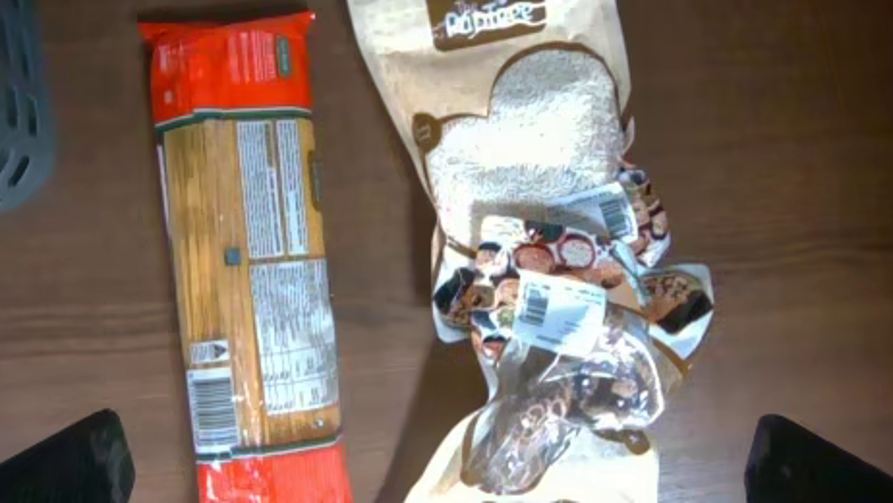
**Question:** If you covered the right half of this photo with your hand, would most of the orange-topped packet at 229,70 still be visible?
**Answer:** yes

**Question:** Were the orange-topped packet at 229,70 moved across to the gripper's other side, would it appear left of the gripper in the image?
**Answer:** no

